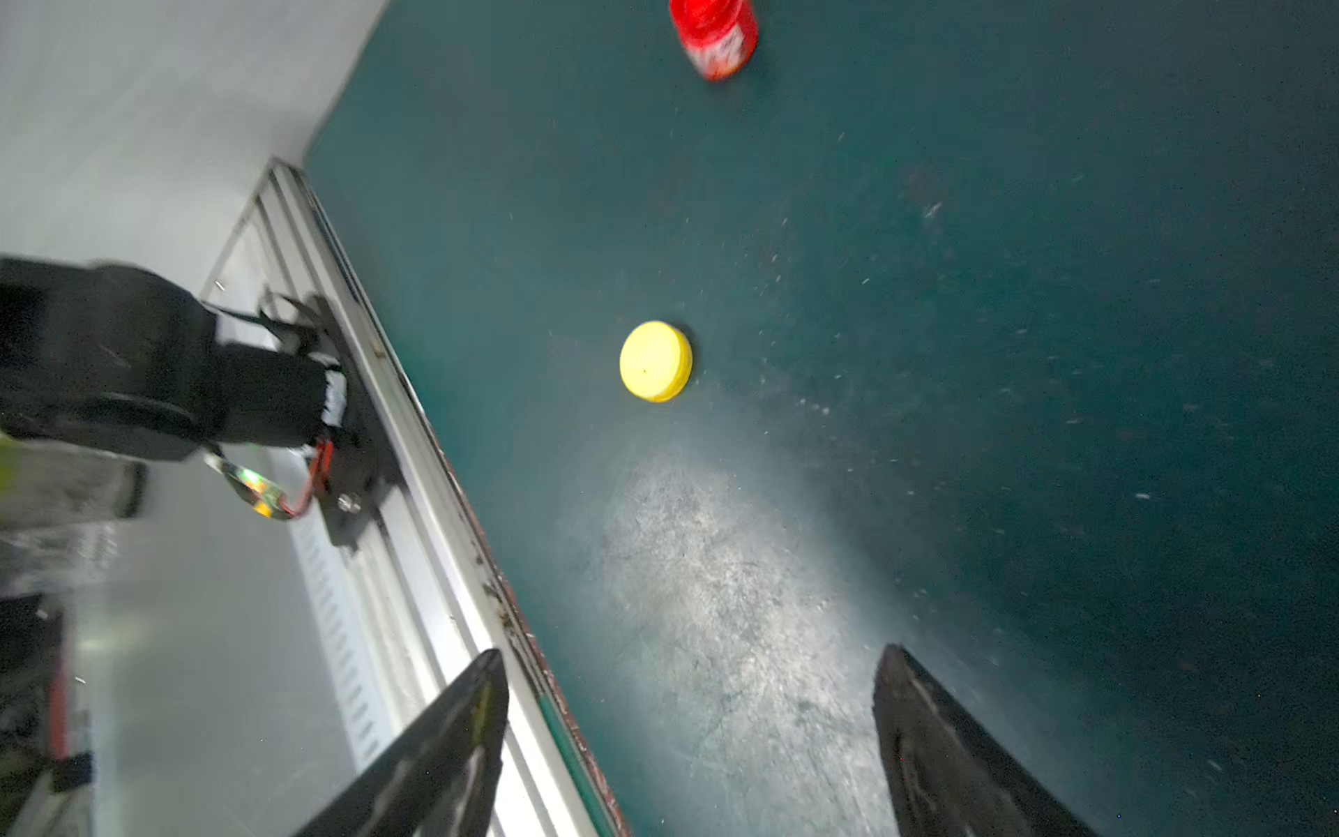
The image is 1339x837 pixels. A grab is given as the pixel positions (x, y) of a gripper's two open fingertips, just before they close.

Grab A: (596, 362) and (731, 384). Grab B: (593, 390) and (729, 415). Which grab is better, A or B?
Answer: A

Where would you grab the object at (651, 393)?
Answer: [[634, 419], [686, 310]]

